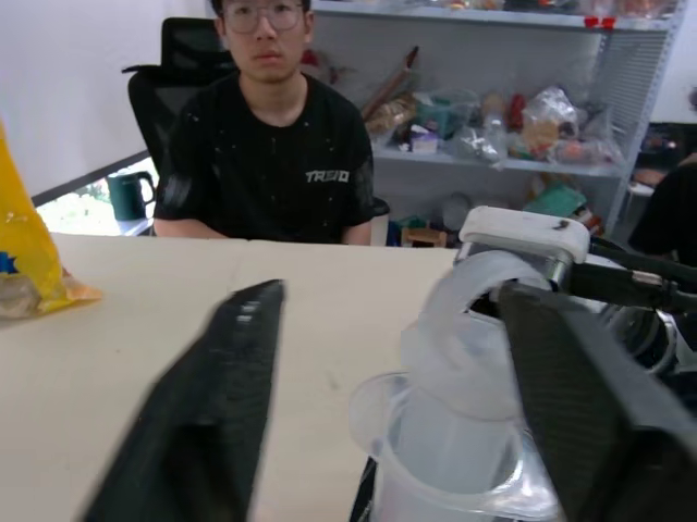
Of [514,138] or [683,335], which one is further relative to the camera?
[514,138]

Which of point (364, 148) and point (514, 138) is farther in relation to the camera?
point (514, 138)

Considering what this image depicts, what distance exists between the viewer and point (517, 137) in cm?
150.4

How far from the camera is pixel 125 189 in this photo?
1412 mm

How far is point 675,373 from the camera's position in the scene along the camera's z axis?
1.039ft

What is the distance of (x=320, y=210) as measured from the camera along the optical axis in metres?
0.971

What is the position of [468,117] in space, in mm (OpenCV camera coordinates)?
(434, -527, 1530)

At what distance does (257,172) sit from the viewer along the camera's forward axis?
35.43 inches

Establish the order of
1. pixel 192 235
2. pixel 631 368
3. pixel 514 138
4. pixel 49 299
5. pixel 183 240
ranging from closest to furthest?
pixel 631 368 → pixel 49 299 → pixel 183 240 → pixel 192 235 → pixel 514 138

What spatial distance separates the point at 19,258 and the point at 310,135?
0.591m

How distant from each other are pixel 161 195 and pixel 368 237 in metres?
0.479

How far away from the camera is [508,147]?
1.508 metres

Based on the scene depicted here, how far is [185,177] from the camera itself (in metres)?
0.882

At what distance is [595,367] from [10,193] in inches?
20.72

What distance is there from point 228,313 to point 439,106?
1.557 m

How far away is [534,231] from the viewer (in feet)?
0.515

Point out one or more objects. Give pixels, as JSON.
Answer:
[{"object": "white plunger", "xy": [478, 326]}]

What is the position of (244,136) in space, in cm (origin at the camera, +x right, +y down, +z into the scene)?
(-21.1, -26.2, 87.3)
